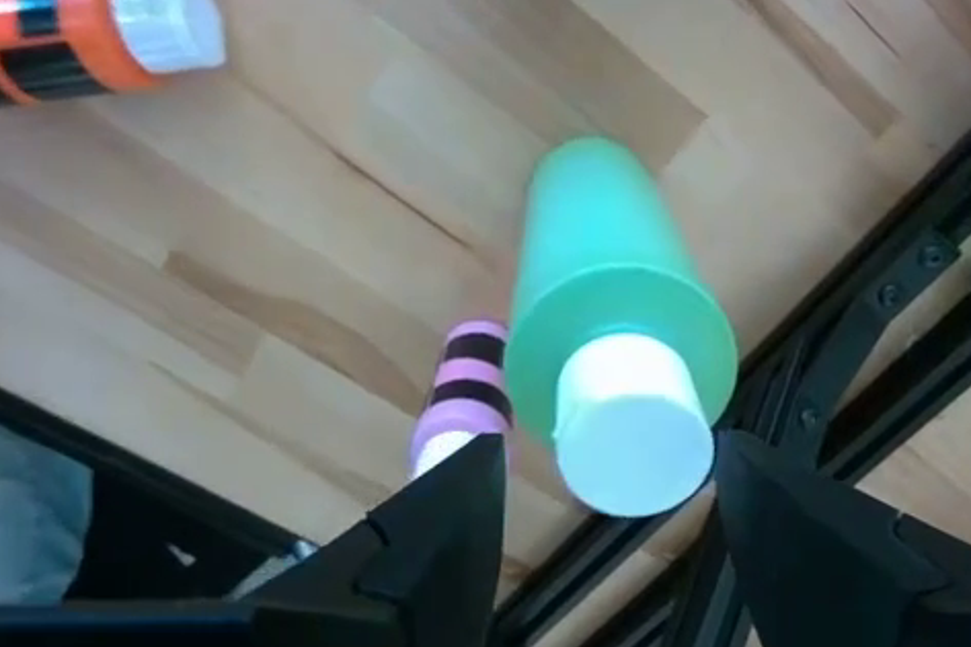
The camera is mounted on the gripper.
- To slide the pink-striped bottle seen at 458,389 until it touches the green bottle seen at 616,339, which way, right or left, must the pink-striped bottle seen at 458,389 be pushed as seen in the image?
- Right.
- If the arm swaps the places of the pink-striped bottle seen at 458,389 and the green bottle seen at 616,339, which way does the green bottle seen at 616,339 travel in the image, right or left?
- Left.
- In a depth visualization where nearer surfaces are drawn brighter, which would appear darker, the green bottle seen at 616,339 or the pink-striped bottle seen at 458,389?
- The pink-striped bottle.
